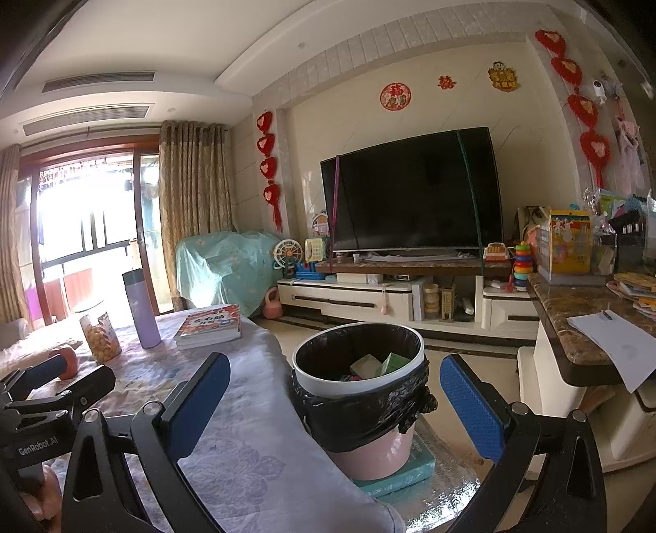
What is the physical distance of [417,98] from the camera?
1272 millimetres

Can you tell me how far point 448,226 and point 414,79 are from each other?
105.4cm

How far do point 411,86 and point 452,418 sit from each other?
184.8 centimetres

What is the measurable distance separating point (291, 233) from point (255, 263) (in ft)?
1.359

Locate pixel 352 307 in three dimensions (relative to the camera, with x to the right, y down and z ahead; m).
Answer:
(0.119, 0.156, 1.517)

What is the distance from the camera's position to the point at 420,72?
119.5 centimetres

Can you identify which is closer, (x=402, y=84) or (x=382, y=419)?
(x=382, y=419)

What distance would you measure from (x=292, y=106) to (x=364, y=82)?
68.0 cm

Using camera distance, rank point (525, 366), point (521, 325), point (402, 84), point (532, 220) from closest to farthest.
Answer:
1. point (525, 366)
2. point (521, 325)
3. point (532, 220)
4. point (402, 84)

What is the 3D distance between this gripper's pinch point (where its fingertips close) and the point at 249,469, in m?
0.156

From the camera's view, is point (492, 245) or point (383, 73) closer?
point (492, 245)

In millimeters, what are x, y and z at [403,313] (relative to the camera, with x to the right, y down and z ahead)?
(378, 173, 1320)

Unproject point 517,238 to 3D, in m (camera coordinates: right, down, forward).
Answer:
(1.061, -0.245, 1.163)

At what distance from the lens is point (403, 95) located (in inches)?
51.85

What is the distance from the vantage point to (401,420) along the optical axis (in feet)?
0.895

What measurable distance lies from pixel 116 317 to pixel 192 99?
8.247 ft

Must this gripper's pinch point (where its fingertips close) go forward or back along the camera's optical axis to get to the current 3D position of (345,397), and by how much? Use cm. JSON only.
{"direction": "forward", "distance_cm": 13.5}

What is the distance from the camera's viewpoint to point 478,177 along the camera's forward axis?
108.2 centimetres

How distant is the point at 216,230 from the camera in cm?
230.2

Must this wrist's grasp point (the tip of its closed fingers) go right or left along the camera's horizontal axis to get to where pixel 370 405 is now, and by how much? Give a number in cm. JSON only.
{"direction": "right", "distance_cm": 4.1}

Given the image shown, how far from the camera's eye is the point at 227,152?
2.279m

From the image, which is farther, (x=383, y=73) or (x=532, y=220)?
(x=383, y=73)

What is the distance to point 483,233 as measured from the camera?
3.788 feet

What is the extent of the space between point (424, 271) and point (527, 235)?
2.130 feet

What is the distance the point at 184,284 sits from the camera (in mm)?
1914

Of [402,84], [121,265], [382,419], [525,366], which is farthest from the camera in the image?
[121,265]

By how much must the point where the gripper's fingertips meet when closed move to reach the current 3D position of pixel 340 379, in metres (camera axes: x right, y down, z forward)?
(0.013, 0.121, 0.261)
